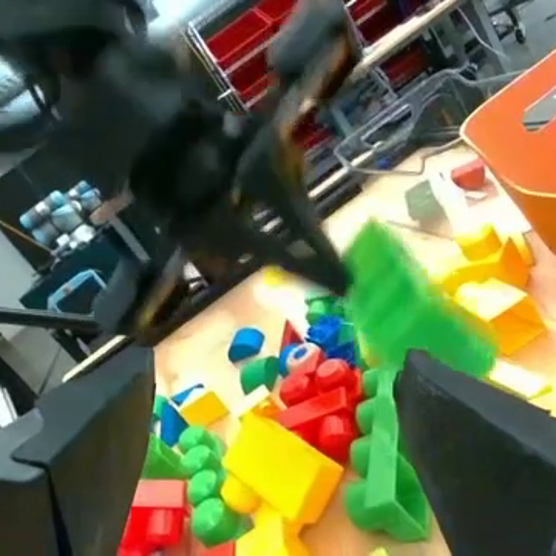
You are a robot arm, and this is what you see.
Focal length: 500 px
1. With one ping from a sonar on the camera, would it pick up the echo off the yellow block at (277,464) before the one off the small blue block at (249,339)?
yes
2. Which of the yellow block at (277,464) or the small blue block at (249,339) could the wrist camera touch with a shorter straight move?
the yellow block
